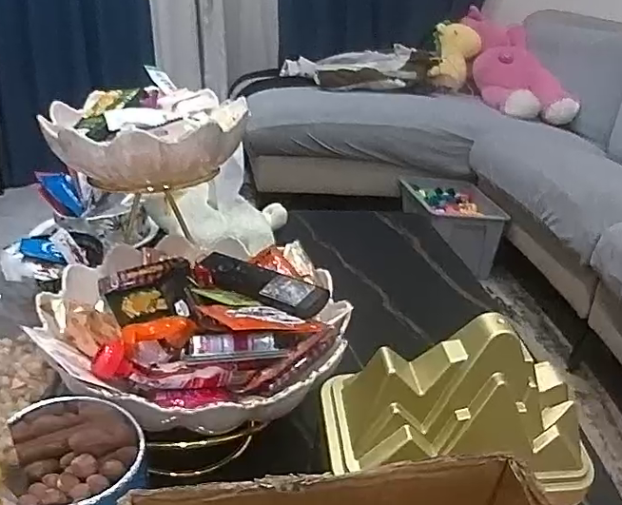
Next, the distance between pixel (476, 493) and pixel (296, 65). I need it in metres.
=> 2.00 m
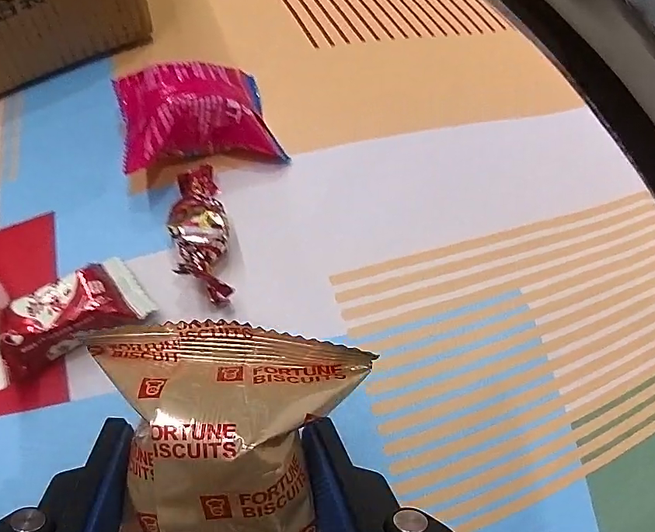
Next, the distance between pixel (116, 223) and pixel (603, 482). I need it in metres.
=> 0.22 m
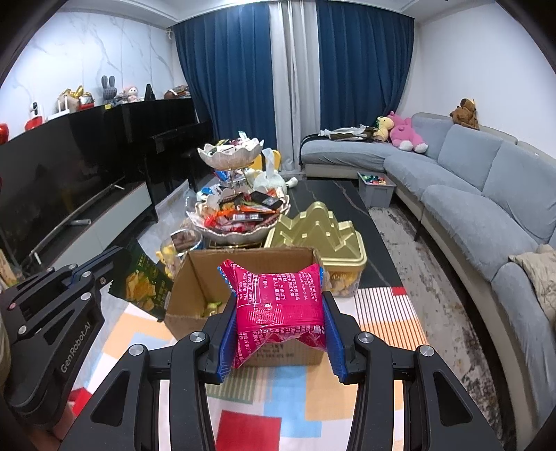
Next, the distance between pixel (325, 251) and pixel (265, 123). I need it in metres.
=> 2.36 m
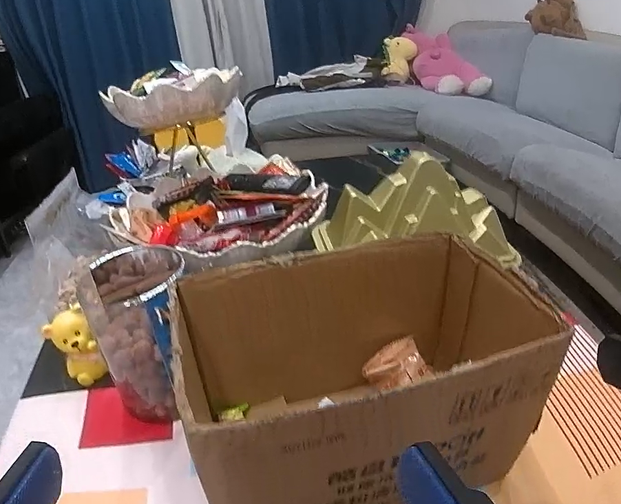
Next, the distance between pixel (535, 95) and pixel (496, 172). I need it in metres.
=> 0.79 m
